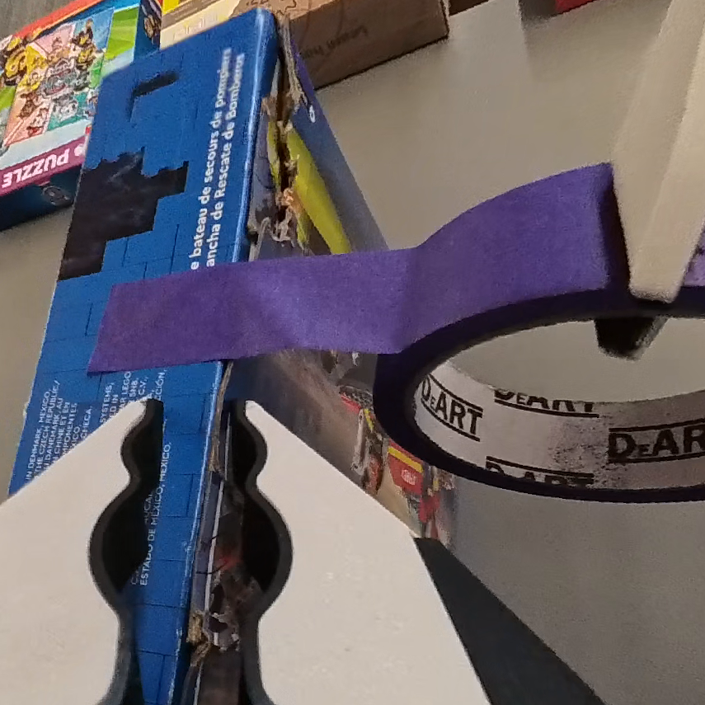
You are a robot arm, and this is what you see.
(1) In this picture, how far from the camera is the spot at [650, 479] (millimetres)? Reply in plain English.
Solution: Approximately 184mm.
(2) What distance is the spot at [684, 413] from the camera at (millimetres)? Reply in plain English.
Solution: Approximately 186mm.
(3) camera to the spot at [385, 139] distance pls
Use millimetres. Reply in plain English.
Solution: That's 518mm.
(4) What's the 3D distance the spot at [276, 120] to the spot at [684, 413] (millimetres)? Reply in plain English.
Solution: Best guess: 127mm.
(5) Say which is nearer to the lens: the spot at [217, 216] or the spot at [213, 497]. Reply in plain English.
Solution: Pretty sure it's the spot at [213, 497].
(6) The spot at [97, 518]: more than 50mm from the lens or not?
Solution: Yes
